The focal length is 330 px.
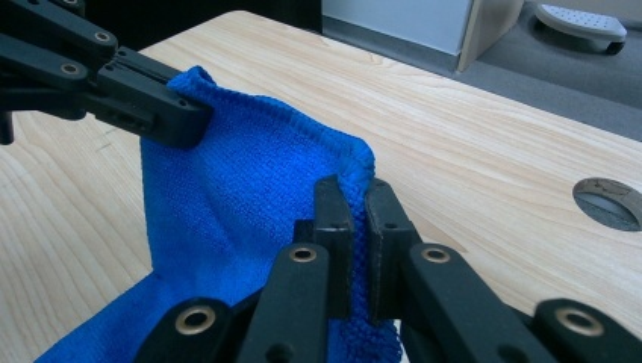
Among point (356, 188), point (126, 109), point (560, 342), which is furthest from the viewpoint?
point (126, 109)

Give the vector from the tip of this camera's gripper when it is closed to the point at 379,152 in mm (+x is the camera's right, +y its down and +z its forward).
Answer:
(43, -32, 179)

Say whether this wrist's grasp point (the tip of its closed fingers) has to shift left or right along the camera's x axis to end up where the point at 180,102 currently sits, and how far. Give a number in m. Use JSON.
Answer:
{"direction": "left", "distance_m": 0.059}

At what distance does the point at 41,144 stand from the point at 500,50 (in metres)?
1.710

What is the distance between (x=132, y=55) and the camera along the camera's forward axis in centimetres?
13.3

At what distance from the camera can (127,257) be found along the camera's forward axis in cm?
23.7

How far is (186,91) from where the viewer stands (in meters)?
0.117

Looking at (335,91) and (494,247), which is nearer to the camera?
(494,247)

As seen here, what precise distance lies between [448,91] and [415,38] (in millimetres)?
1284

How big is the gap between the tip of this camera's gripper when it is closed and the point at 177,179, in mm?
73

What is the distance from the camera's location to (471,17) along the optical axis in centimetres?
128.3

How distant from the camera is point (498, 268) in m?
0.212

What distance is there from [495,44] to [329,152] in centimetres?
177.3

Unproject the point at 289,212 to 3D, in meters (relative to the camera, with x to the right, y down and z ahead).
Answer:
(-0.010, 0.010, 0.105)

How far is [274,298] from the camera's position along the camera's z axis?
0.183 feet

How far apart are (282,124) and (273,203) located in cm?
2.7

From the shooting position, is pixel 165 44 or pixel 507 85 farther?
pixel 507 85

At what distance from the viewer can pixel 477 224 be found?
0.771ft

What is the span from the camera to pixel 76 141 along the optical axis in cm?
33.4

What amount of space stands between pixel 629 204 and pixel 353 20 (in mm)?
1610

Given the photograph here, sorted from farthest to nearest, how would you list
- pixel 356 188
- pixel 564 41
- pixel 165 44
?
pixel 564 41 > pixel 165 44 > pixel 356 188

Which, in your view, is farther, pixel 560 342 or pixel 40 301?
pixel 40 301

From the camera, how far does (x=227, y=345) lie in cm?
5.2

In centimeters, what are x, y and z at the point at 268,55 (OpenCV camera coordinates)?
(-6.7, -16.4, 42.6)

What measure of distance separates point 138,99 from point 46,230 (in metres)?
0.217

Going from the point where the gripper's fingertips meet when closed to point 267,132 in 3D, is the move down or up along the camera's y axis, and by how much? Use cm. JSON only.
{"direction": "up", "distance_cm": 2.3}

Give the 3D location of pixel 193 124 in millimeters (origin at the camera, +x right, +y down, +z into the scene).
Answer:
(-44, -19, 113)
